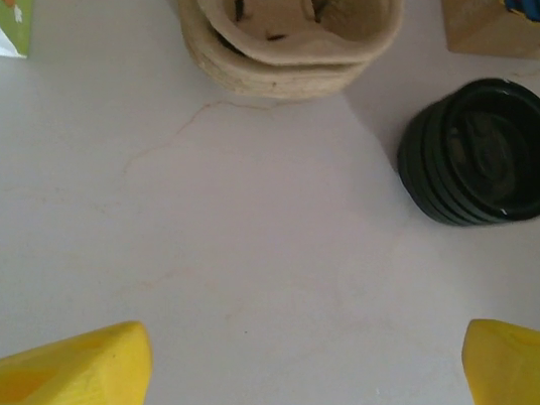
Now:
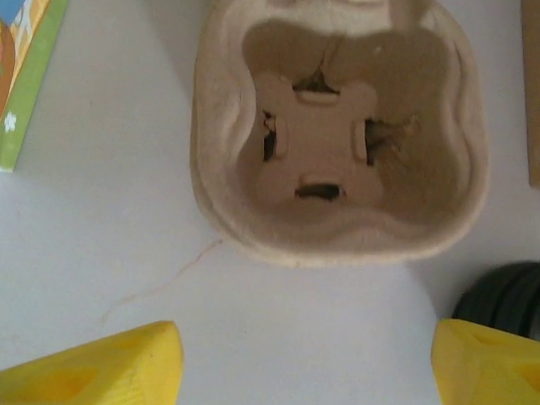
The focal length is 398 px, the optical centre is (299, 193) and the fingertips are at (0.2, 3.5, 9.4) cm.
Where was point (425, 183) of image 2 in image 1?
[359, 22]
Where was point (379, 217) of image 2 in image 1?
[328, 34]
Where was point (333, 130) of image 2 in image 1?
out of view
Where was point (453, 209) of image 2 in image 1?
[379, 29]
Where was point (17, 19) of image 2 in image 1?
out of view
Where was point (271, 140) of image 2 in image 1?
[240, 3]
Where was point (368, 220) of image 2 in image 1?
[320, 35]
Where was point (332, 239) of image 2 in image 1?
[297, 46]
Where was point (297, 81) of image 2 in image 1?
out of view
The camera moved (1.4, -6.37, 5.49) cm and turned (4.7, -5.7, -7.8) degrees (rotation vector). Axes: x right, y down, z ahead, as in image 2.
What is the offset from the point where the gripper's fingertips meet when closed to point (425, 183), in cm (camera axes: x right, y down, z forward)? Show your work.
Same point in image 1: (359, 22)
Lens distortion: small
Without the rotation = (359, 22) rotated by (-4.7, 5.7, 7.8) degrees = (418, 68)
Disparity in y = 68 - 183 = -115 px
Pixels from centre = 68 - 193 = -125 px
Depth = (focal length × move down - pixels from centre × move ahead) / disparity = (398 × (-6.37) - (-125) × 5.49) / (-115) = (-2535.26 - (-686.25)) / (-115) = -1849.01 / (-115) = 16.1 cm
Right of the camera = (x - centre x) × depth / focal length = (425 - 299) × 16.1 / 398 = 5.1 cm
Down from the camera = (y - centre y) × depth / focal length = (183 - 193) × 16.1 / 398 = -0.4 cm
Offset = (right, down, depth) - fingertips = (5.1, -0.4, 16.1) - (0.2, 3.5, 9.4) = (4.9, -3.9, 6.7) cm
Is that point where the fingertips would close? no
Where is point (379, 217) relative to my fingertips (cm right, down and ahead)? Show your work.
Same point in image 1: (328, 34)
Lens distortion: small
Without the rotation = (328, 34) rotated by (-4.7, 5.7, 7.8) degrees = (386, 77)
Disparity in y = 77 - 217 = -140 px
Pixels from centre = 77 - 193 = -116 px
Depth = (focal length × move down - pixels from centre × move ahead) / disparity = (398 × (-6.37) - (-116) × 5.49) / (-140) = (-2535.26 - (-636.84)) / (-140) = -1898.42 / (-140) = 13.6 cm
Right of the camera = (x - centre x) × depth / focal length = (379 - 299) × 13.6 / 398 = 2.7 cm
Down from the camera = (y - centre y) × depth / focal length = (217 - 193) × 13.6 / 398 = 0.8 cm
Offset = (right, down, depth) - fingertips = (2.7, 0.8, 13.6) - (0.2, 3.5, 9.4) = (2.5, -2.7, 4.2) cm
Is that point where the fingertips would close? no
